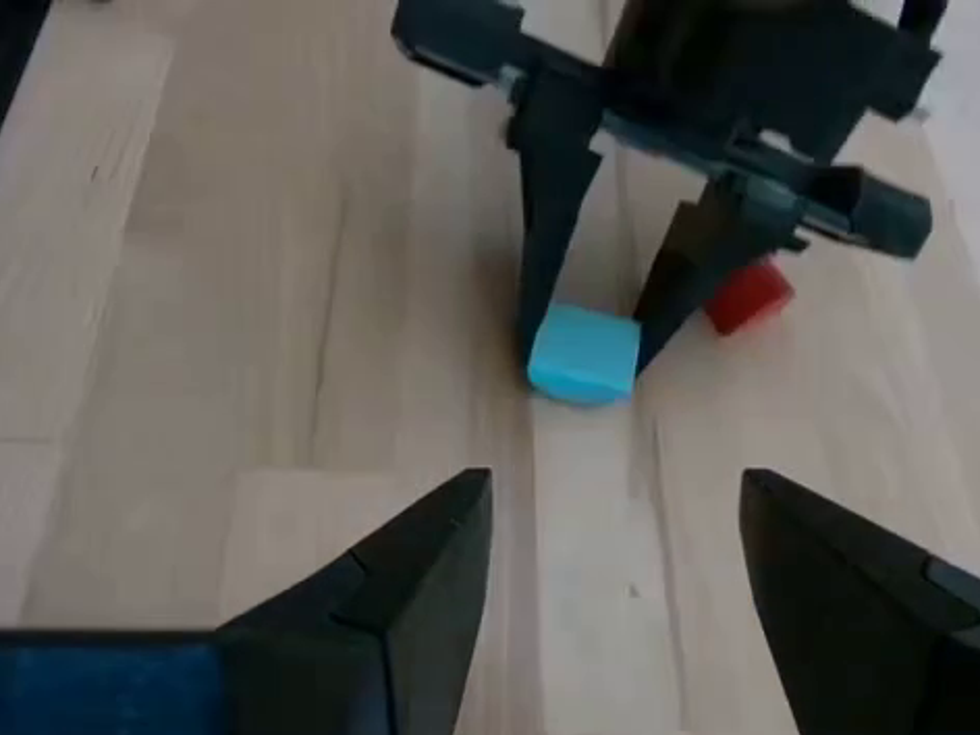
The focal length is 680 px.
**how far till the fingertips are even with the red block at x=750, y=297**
Approximately 6.6 inches.

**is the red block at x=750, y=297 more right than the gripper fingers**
Yep.

